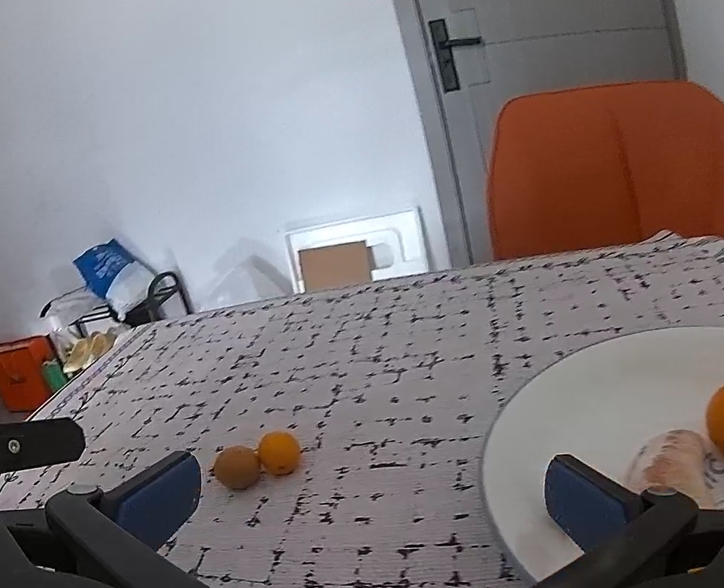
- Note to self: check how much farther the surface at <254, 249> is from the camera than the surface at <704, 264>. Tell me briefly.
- Just about 1509 millimetres.
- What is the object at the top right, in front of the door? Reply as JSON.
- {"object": "orange chair"}
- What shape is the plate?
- Round
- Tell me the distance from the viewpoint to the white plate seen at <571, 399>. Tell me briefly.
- Its depth is about 258 millimetres.
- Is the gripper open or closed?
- The gripper is open.
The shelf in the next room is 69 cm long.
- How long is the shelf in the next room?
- The shelf in the next room is 69 cm long.
